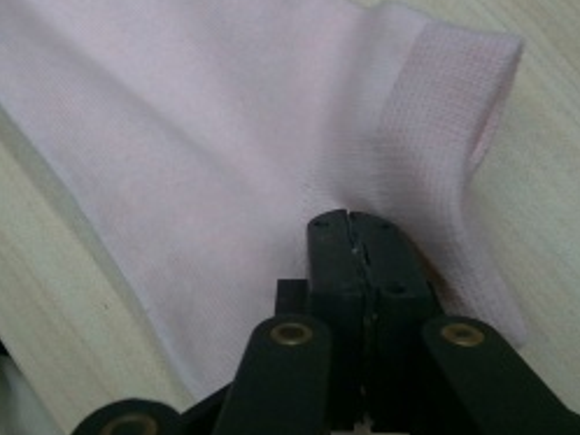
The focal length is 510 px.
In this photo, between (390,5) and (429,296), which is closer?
(429,296)

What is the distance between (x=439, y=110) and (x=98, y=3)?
0.088 meters

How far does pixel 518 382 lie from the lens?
0.058 metres

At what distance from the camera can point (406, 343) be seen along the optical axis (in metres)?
0.073

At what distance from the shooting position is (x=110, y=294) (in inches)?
4.67

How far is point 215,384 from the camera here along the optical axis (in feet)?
0.329

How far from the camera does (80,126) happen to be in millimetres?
123

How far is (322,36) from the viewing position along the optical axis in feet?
0.394

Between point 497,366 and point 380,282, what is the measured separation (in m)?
0.020

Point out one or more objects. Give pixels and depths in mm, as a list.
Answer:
- pink cloth (196, 94): 122 mm

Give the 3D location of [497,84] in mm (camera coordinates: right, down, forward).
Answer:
(41, -26, 98)

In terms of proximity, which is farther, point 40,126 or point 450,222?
point 40,126

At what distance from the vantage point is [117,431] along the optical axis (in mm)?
55

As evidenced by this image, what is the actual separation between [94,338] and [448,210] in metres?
0.083

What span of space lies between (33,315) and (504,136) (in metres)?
0.117

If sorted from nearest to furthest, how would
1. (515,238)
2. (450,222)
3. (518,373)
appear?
(518,373), (450,222), (515,238)

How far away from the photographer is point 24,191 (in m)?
0.125

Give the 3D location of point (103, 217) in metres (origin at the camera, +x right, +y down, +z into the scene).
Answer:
(-0.044, 0.000, 0.120)
